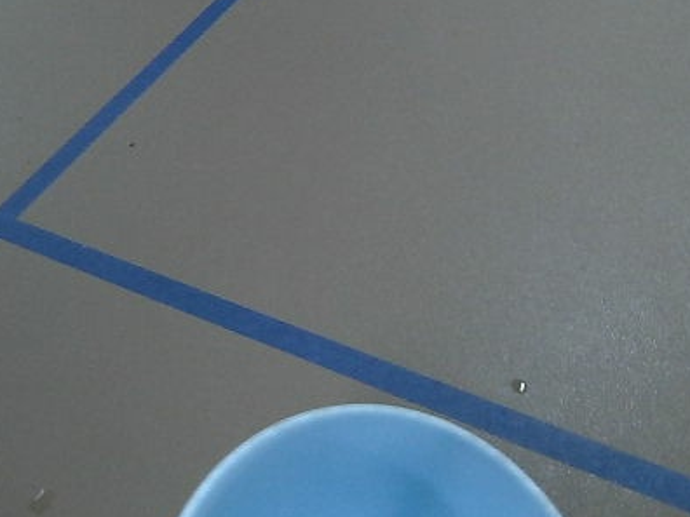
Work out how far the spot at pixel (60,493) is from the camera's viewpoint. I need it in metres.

~0.217 m

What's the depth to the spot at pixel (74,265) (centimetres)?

~27.1 cm

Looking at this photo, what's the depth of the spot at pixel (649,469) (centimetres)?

~22.0 cm

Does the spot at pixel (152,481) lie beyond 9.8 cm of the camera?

yes

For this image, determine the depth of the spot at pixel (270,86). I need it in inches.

~13.1 in

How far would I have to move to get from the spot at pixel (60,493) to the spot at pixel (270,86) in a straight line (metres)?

~0.185 m

